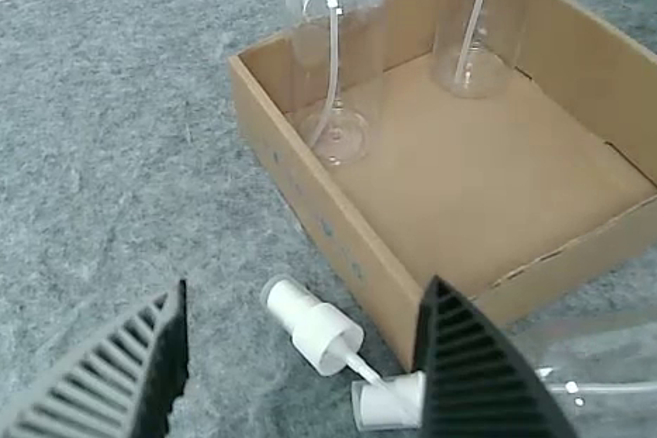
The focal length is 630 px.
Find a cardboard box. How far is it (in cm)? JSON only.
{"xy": [517, 193], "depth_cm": 32.0}
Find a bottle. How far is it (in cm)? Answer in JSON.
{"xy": [494, 13], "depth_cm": 32.1}
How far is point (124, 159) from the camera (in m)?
0.357
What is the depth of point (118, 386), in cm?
9.5
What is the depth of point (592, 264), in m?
0.262
